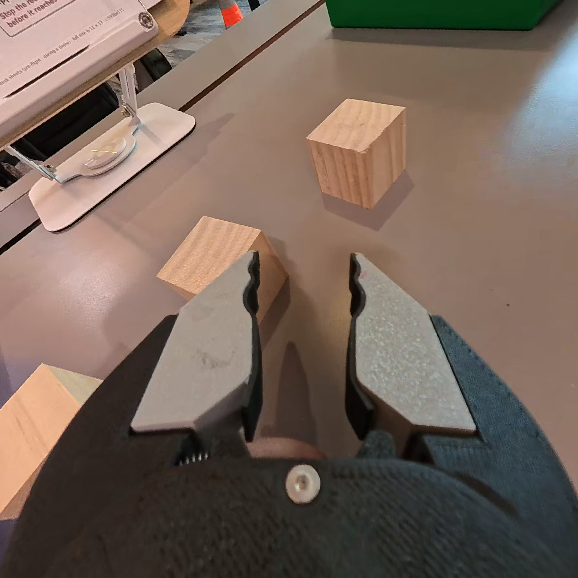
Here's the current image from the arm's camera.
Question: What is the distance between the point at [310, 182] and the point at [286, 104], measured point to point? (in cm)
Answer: My estimate is 15.1 cm.

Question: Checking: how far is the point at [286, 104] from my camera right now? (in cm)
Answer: The camera is 34.0 cm from the point at [286, 104].

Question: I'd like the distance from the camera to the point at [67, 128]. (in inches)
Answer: That's 60.4 in.

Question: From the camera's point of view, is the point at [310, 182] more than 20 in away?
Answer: No.

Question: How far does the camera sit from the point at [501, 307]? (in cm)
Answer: That's 15.4 cm.

